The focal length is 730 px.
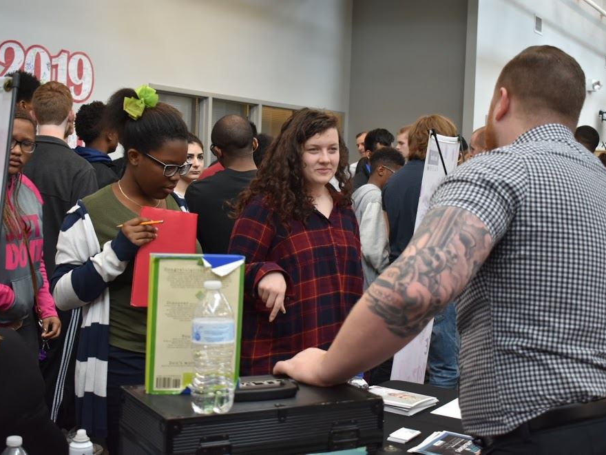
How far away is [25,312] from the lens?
94.1 inches

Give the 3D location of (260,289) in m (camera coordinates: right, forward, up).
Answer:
(-0.12, 2.07, -0.18)

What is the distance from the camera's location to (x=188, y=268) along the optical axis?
1.35 m

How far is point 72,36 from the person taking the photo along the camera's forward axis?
233 inches

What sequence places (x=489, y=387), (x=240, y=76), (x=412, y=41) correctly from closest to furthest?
(x=489, y=387) < (x=240, y=76) < (x=412, y=41)

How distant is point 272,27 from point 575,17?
6.82m

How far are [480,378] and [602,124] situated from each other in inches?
598

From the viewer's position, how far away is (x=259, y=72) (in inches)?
318

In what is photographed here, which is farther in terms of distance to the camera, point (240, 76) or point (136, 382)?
point (240, 76)

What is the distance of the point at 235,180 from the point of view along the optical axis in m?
3.28

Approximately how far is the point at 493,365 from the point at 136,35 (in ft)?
19.4

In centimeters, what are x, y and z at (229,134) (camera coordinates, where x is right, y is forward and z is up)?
(-34, 337, 43)

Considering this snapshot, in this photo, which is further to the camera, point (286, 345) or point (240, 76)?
point (240, 76)

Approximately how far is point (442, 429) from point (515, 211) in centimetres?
86

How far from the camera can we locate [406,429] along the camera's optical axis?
184 centimetres

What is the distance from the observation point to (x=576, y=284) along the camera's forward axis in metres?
1.23

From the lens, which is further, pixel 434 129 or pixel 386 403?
pixel 434 129

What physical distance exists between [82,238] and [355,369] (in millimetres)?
1105

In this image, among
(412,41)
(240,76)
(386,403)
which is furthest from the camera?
(412,41)

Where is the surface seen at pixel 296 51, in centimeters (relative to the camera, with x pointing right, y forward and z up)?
(-8, 862, 209)

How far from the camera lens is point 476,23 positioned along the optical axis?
29.2ft

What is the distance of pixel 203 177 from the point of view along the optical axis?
3.55 metres

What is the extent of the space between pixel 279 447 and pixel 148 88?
1.36m
